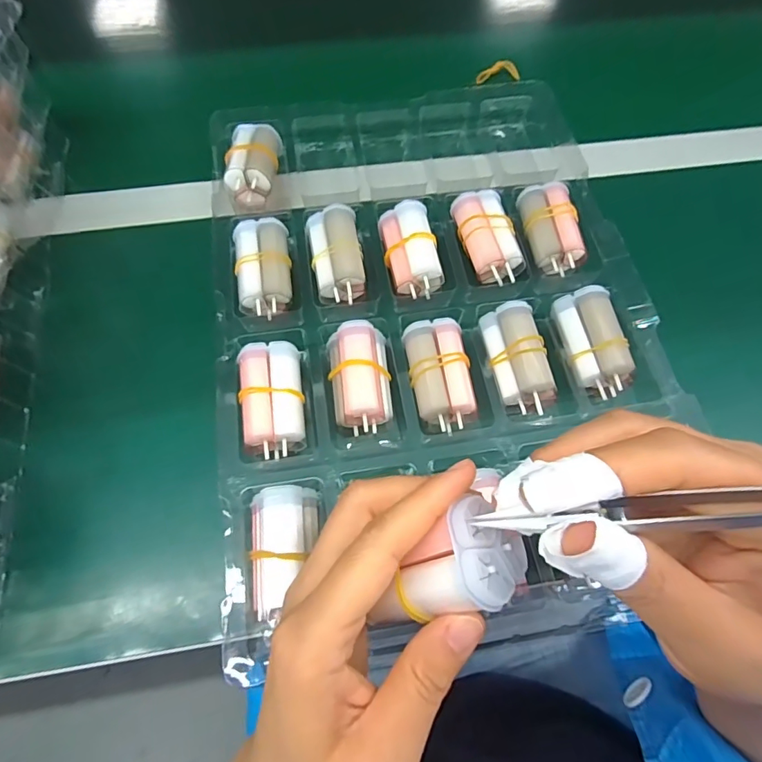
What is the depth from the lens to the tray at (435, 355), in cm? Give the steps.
Edge pixels: (250, 108), (250, 686)
Physical size across the view ≈ 39.2 cm
Size in pixels = 686 − 108 = 578 px
Focal length ≈ 480 px
Depth = focal length × physical size ÷ size in pixels = 480 × 39.2 ÷ 578 = 32.6 cm
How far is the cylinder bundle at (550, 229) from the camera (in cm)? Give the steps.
Edge pixels: (536, 185), (564, 276)
Physical size across the view ≈ 6.7 cm
Size in pixels = √((564 − 536)² + (276 − 185)²) = 95 px
Depth = focal length × physical size ÷ size in pixels = 480 × 6.7 ÷ 95 = 33.9 cm
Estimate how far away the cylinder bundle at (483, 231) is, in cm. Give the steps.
Edge pixels: (468, 191), (502, 285)
Physical size across the view ≈ 7.0 cm
Size in pixels = √((502 − 468)² + (285 − 191)²) = 100 px
Depth = focal length × physical size ÷ size in pixels = 480 × 7.0 ÷ 100 = 33.6 cm
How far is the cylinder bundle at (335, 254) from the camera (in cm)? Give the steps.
Edge pixels: (332, 204), (349, 305)
Physical size across the view ≈ 7.2 cm
Size in pixels = √((349 − 332)² + (305 − 204)²) = 102 px
Depth = focal length × physical size ÷ size in pixels = 480 × 7.2 ÷ 102 = 33.9 cm
